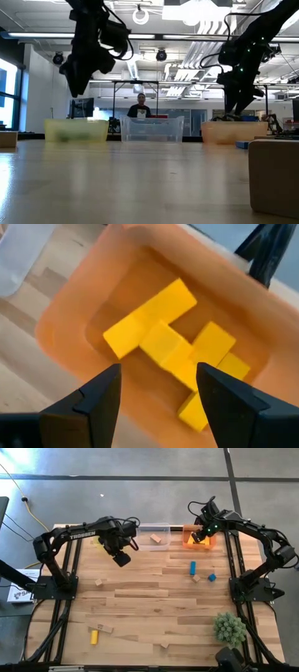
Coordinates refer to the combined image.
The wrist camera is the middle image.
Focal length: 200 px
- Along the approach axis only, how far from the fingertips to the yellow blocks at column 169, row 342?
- 2.8 in in the pointing direction.
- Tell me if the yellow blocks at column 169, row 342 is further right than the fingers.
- Yes.
